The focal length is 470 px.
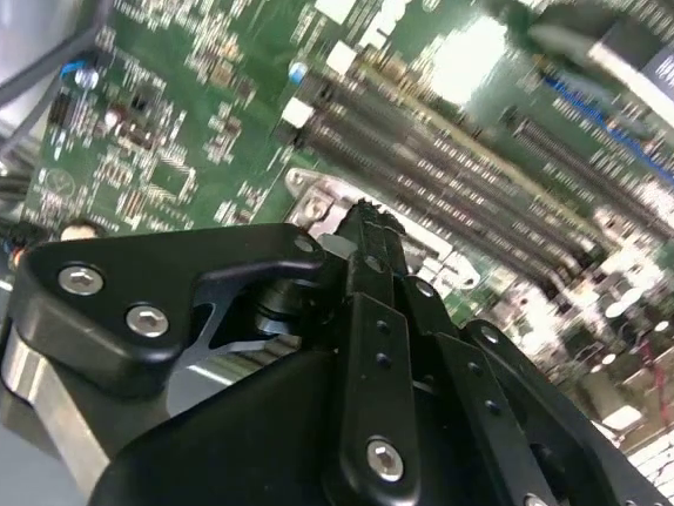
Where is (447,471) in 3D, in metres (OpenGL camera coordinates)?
(0.018, -0.035, -0.073)

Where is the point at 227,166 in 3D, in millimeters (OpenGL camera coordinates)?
(-46, 36, -194)

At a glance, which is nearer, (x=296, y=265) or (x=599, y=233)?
(x=296, y=265)

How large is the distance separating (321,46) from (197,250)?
0.11m

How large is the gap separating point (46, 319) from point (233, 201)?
0.14 metres

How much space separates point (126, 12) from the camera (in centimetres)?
16.5

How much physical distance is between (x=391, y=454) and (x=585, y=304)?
0.574 ft

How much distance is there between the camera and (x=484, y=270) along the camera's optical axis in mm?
218

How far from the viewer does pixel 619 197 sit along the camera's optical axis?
0.617 ft

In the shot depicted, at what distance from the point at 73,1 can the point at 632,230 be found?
246mm

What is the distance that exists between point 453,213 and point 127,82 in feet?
0.46

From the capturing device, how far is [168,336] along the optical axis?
70mm

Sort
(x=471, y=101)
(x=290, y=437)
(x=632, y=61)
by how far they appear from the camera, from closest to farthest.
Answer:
(x=290, y=437) → (x=632, y=61) → (x=471, y=101)

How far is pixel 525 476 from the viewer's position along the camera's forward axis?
0.229 ft

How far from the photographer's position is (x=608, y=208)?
0.20 m

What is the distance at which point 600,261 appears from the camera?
0.20m

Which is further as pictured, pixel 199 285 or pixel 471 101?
pixel 471 101

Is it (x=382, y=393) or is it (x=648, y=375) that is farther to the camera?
(x=648, y=375)

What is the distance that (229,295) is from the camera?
9.4 centimetres

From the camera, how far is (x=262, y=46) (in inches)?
6.66

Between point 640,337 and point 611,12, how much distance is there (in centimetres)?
16.6

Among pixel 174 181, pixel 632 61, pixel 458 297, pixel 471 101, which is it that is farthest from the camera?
pixel 458 297

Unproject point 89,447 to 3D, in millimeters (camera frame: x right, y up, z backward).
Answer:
(-34, -27, -62)
